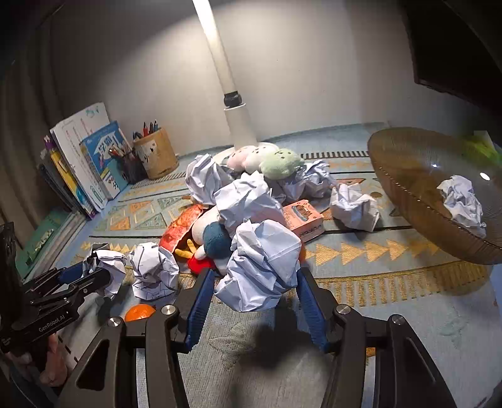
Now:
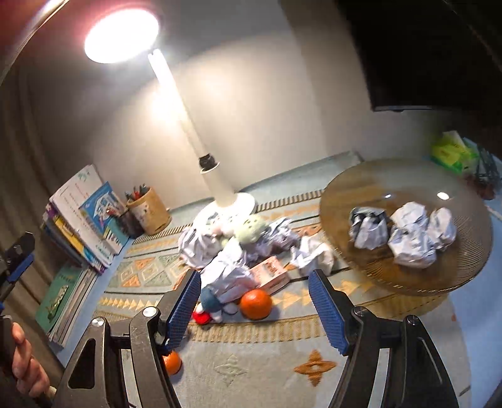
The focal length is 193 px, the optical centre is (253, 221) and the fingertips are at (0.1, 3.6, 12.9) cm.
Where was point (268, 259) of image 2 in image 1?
[298, 202]
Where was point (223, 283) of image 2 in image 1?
[244, 211]
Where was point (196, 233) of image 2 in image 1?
[212, 160]
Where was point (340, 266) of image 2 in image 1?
[383, 224]
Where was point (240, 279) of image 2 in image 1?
[268, 210]
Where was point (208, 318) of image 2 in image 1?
[210, 267]
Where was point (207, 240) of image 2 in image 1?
[223, 173]
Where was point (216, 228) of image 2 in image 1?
[236, 160]
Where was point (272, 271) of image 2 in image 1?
[305, 215]
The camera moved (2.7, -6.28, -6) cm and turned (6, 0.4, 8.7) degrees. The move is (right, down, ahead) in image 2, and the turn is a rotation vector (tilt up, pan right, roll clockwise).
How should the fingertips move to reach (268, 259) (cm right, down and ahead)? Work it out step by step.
Same point in image 1: (298, 202)
Lens distortion: small
With the camera's turn undone = (298, 202) rotated by (-6, -0.4, -8.7) degrees = (294, 216)
Disparity in y = 216 - 259 = -43 px
Pixels from centre = 216 - 221 = -5 px
Depth = (focal length * move down - pixels from centre * move ahead) / disparity = (193 * (-6.28) - (-5) * (-6)) / (-43) = (-1212.04 - 30) / (-43) = -1242.04 / (-43) = 28.9 cm
Right of the camera = (x - centre x) * depth / focal length = (268 - 253) * 28.9 / 193 = 2.2 cm
Down from the camera = (y - centre y) * depth / focal length = (259 - 221) * 28.9 / 193 = 5.7 cm
Offset = (right, down, depth) - fingertips = (2.2, 5.7, 28.9) - (0.1, 3.6, 12.9) = (2.1, 2.1, 16.0) cm
Between the fingers? no
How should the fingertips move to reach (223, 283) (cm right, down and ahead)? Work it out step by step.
Same point in image 1: (244, 211)
Lens distortion: small
With the camera's turn undone = (244, 211) rotated by (-6, -0.4, -8.7) degrees = (243, 233)
Disparity in y = 233 - 283 = -50 px
Pixels from centre = 233 - 221 = 12 px
Depth = (focal length * move down - pixels from centre * move ahead) / disparity = (193 * (-6.28) - 12 * (-6)) / (-50) = (-1212.04 - (-72)) / (-50) = -1140.04 / (-50) = 22.8 cm
Right of the camera: about -3.7 cm
Down from the camera: about 7.6 cm
Offset = (right, down, depth) - fingertips = (-3.7, 7.6, 22.8) - (0.1, 3.6, 12.9) = (-3.8, 4.0, 9.9) cm
Between the fingers? no
